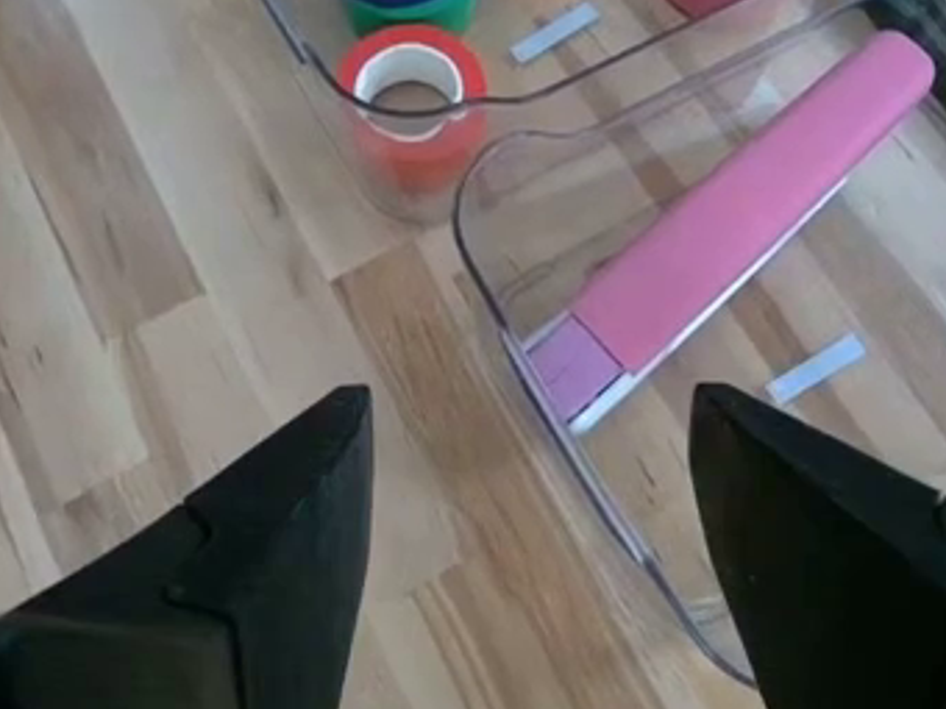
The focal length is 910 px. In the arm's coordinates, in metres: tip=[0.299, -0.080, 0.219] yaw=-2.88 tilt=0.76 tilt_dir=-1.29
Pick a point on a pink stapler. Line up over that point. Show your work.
Pink stapler: at (735, 207)
Going straight down, the gripper lands at: (492, 574)
Error right in the picture ~ 0.079 m
Error up in the picture ~ 0.109 m
Picture right, in the arm's axes = (cos(yaw), sin(yaw)) = (cos(-2.88), sin(-2.88)) = (-0.966, -0.259)
Picture up, in the arm's axes = (-sin(yaw), cos(yaw)) = (0.259, -0.966)
Move = error right * picture right + error up * picture up = 0.079 * (-0.966, -0.259) + 0.109 * (0.259, -0.966) = (-0.048, -0.126) m
New position = tip + move = (0.299, -0.080) + (-0.048, -0.126) = (0.251, -0.206) m
Length of the move = sqrt((-0.048)**2 + (-0.126)**2) = 0.135 m
Lined up to begin with (within 0.02 m)? 0.135 >= 0.02, so no
